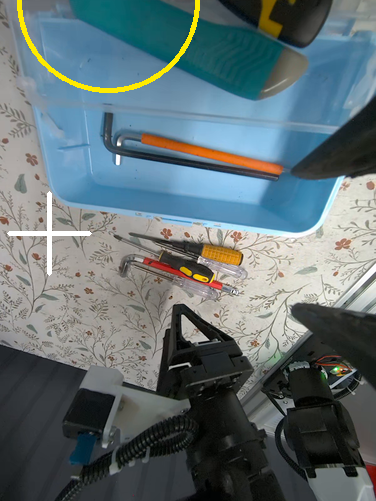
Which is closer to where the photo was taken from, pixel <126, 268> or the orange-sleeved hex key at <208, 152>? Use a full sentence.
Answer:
For pixel <126, 268> versus the orange-sleeved hex key at <208, 152>, closer to the camera is the orange-sleeved hex key at <208, 152>.
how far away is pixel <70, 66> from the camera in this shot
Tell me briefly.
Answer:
The camera is separated from pixel <70, 66> by 0.201 m.
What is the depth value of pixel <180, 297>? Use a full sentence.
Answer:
From where the picture was taken, pixel <180, 297> is about 0.380 m away.
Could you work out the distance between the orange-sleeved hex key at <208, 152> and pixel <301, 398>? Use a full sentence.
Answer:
From the orange-sleeved hex key at <208, 152> to pixel <301, 398> it is 0.421 m.
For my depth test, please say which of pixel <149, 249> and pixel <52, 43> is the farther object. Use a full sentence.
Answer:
From the camera's viewpoint, the farther of pixel <149, 249> and pixel <52, 43> is pixel <149, 249>.
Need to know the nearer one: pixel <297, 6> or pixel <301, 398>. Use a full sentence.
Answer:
Comparing pixel <297, 6> and pixel <301, 398>, the smaller distance from the camera belongs to pixel <297, 6>.
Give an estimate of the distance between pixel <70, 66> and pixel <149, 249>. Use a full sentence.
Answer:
In the real scene, pixel <70, 66> and pixel <149, 249> are separated by 0.233 m, point to point.
